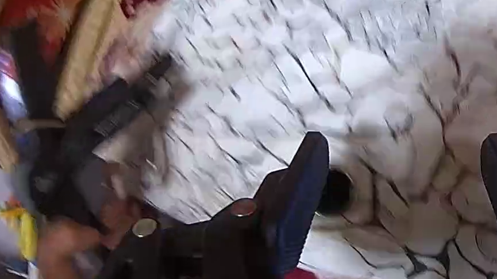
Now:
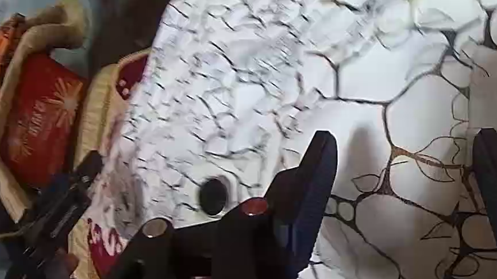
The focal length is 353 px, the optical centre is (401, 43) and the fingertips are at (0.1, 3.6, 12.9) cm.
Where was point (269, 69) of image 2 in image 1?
[393, 34]
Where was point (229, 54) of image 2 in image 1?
[330, 3]
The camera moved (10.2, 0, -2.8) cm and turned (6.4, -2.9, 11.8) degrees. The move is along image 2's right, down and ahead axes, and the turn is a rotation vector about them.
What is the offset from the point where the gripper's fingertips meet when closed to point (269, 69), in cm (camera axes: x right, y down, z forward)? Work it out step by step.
Match in image 1: (393, 34)
Lens distortion: small
With the camera's turn undone = (393, 34) rotated by (-6.4, 2.9, -11.8) degrees = (413, 73)
Shift in x = 413 − 269 = 144 px
Pixels from centre = 413 − 401 = 12 px
Depth = (focal length × move right − pixels from centre × move ahead) ÷ shift = (353 × 10.2 − 12 × (-2.8)) ÷ 144 = (3600.6 − (-33.6)) ÷ 144 = 3634.2 ÷ 144 = 25.2 cm
Right of the camera ≈ -9.9 cm
Down from the camera ≈ 1.9 cm
From the fingertips = (right, down, depth) − fingertips = (-9.9, 1.9, 25.2) − (0.1, 3.6, 12.9) = (-10.0, -1.7, 12.3) cm
Between the fingers? no
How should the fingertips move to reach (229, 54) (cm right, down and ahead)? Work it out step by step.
Match in image 1: (330, 3)
Lens distortion: too large to triangulate
Estimated depth ≈ 27.4 cm
Right of the camera ≈ -14.5 cm
Down from the camera ≈ 0.9 cm
From the fingertips = (right, down, depth) − fingertips = (-14.5, 0.9, 27.4) − (0.1, 3.6, 12.9) = (-14.6, -2.7, 14.5) cm
Between the fingers? no
